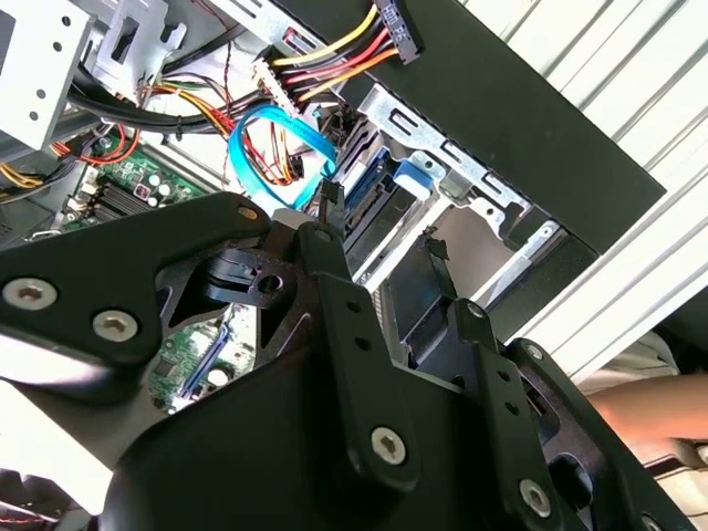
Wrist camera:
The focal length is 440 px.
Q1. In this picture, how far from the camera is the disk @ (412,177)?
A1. 184 millimeters.

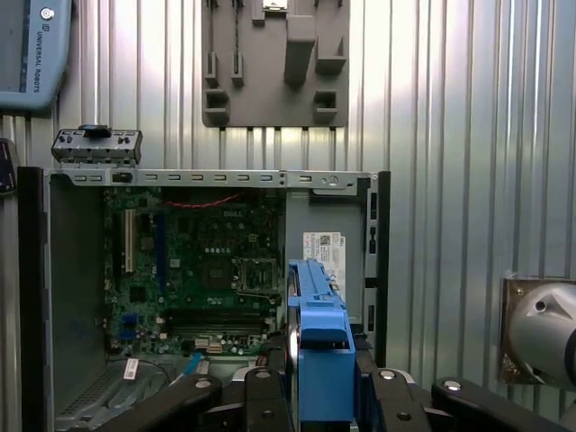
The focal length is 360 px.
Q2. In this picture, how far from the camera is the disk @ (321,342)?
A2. 134 millimeters.

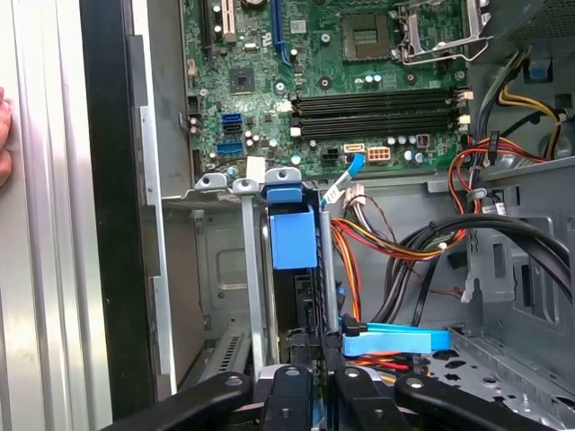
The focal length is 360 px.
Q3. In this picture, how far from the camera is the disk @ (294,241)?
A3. 171 millimeters.

